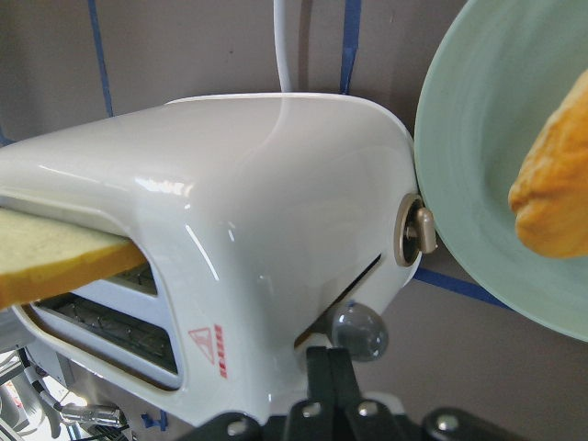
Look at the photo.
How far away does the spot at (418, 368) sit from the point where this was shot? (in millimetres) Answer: ~316 millimetres
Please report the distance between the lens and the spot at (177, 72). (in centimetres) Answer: ~34 centimetres
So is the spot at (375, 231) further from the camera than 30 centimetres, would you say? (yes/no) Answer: no
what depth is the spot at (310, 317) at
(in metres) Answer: ~0.16 metres
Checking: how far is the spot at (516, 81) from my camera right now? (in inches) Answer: ~8 inches
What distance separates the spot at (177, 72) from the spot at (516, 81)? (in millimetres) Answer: ~245 millimetres
